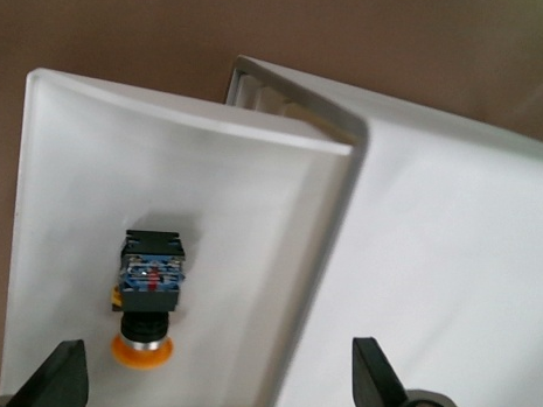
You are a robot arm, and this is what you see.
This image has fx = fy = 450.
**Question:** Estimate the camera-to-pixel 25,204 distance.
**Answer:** 23.8 cm

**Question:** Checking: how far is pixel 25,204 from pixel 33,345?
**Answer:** 10.6 cm

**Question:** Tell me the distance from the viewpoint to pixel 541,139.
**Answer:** 62.7 cm

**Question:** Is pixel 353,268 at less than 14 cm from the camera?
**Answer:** no

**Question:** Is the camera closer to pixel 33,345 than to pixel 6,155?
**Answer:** yes

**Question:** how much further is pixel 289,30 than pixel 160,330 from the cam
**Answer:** 18.0 cm

